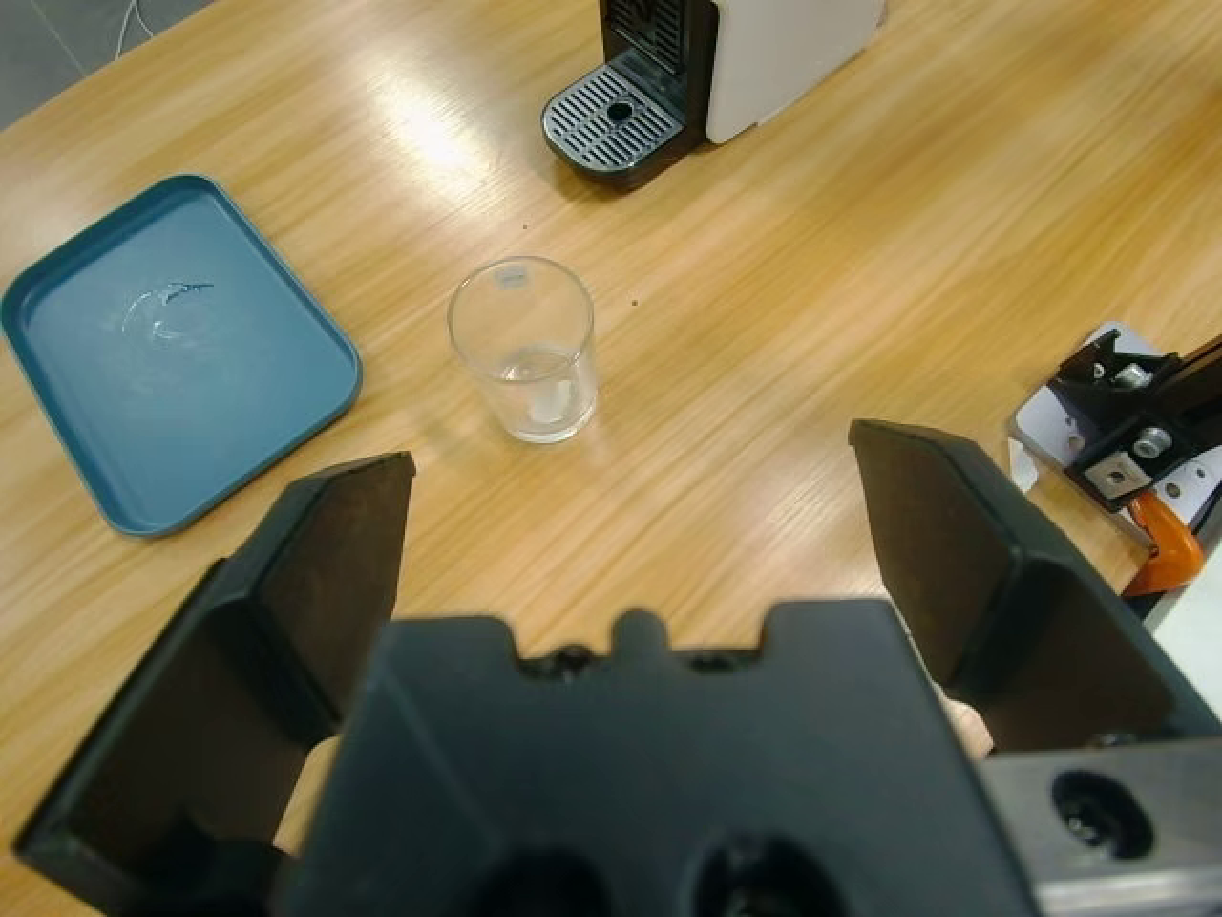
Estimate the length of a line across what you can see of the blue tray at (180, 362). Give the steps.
Real size: about 17.4 cm
Edges: (58, 431), (287, 268)
Apparent size = sqrt((287 - 58)^2 + (431 - 268)^2) = 281 px
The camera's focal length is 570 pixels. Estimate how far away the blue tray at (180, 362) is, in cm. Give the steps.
Distance = focal length * real size / apparent size = 570 * 17.4 / 281 = 35.3 cm
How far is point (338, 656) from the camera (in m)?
0.088
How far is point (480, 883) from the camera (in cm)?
3.9
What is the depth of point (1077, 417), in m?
0.336
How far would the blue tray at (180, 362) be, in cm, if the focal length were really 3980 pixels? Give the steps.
Distance = focal length * real size / apparent size = 3980 * 17.4 / 281 = 246.4 cm
